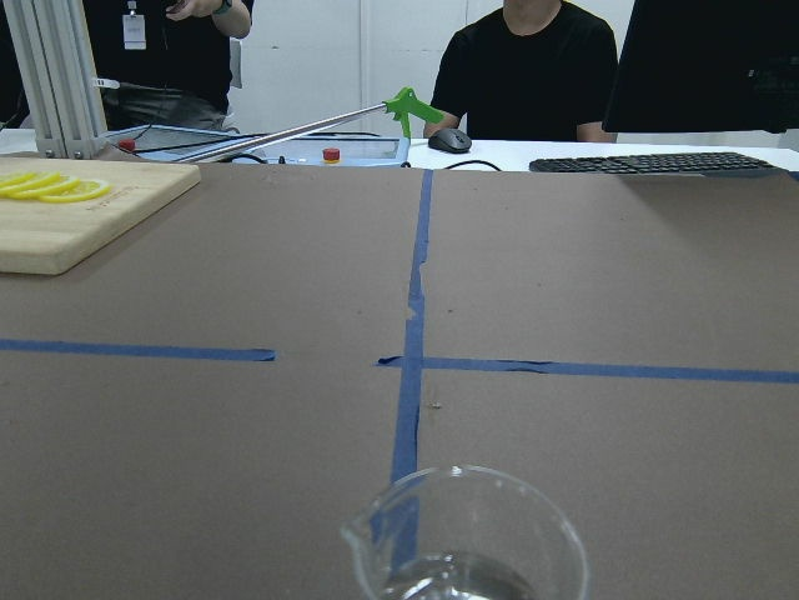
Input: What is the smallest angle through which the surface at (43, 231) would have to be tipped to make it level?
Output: 0°
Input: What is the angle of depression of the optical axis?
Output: 27°
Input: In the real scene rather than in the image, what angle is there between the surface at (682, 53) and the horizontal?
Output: 87°
